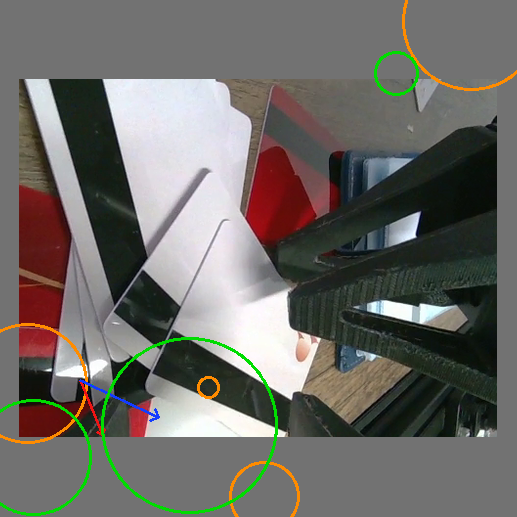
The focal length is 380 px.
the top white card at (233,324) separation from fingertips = 0.037 meters
